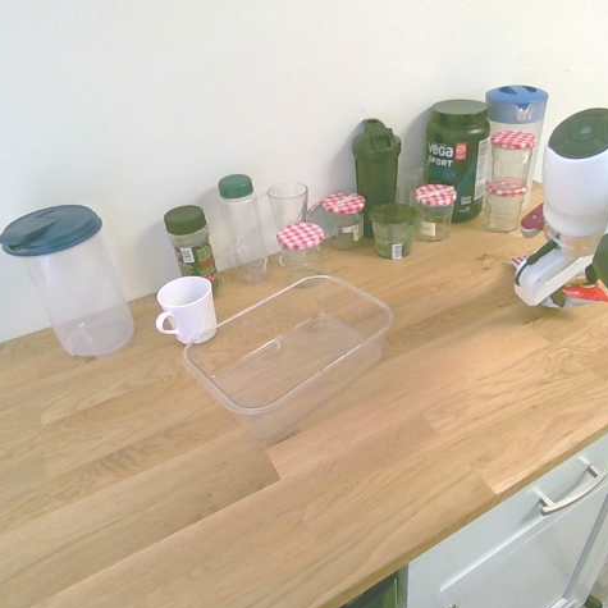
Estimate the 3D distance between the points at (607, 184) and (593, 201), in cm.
2.3
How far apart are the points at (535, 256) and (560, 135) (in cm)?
16.5
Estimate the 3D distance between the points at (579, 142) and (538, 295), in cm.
23.4
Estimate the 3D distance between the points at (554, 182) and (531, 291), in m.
0.170
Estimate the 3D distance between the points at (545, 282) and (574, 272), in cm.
5.0
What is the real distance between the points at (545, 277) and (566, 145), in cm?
19.5
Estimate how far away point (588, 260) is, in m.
0.692
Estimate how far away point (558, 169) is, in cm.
52.9
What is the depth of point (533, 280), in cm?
65.6
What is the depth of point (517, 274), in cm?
65.4
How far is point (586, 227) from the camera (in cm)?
58.8
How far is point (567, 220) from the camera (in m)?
0.588
